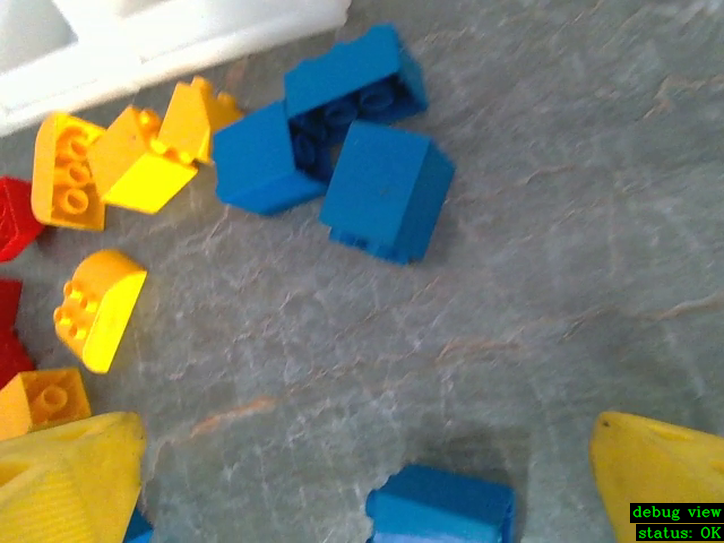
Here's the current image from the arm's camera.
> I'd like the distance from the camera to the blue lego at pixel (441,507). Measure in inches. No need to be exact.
5
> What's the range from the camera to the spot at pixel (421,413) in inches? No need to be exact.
7
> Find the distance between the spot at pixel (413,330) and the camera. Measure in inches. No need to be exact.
7
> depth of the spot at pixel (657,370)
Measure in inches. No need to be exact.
5
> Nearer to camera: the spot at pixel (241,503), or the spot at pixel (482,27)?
spot at pixel (482,27)
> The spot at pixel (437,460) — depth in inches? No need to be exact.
6
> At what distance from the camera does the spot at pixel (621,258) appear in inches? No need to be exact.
6
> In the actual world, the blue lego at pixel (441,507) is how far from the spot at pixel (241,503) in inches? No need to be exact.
4
